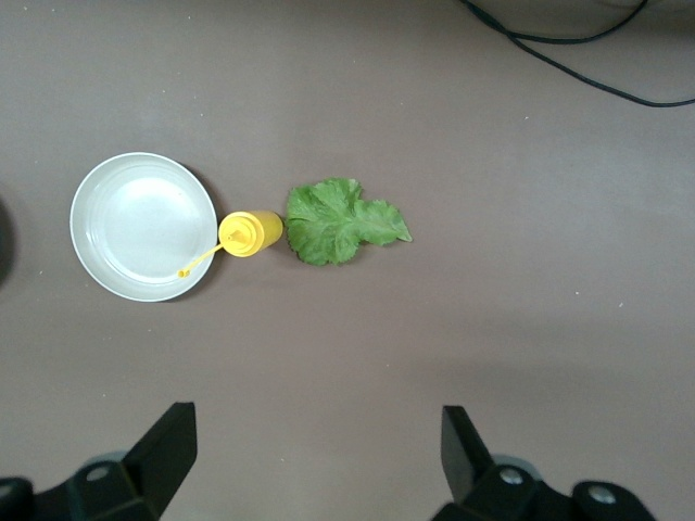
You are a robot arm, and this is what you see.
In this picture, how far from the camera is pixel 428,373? around 60 cm
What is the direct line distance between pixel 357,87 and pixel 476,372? around 43 cm
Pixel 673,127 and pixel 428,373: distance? around 47 cm
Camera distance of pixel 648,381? around 59 cm
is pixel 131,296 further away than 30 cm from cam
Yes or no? yes
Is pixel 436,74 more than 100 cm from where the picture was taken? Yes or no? no
